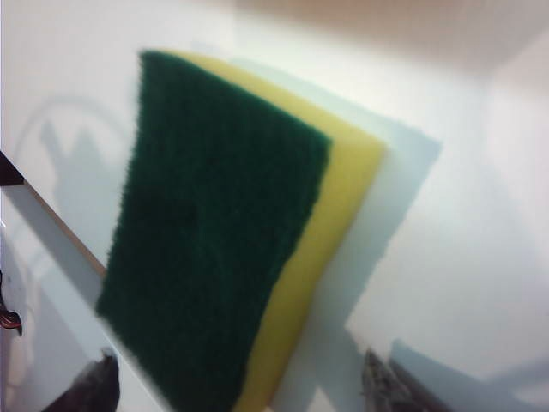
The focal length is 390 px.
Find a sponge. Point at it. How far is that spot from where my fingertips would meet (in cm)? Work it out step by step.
Where the fingertips would meet: at (242, 356), depth ~ 9.6 cm
Sponge: at (249, 180), depth ~ 9.3 cm
Forward = object depth - fingertip depth = 9.3 - 9.6 = -0.3 cm
Right of the fingertips ~ 0.2 cm
Down from the fingertips ~ -4.3 cm
Total distance = sqrt(forward**2 + right**2 + down**2) = sqrt((-0.3)**2 + 0.2**2 + (-4.3)**2) = 4.3 cm
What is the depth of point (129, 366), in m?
0.22
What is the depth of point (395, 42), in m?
0.09
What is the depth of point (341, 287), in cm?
11.2
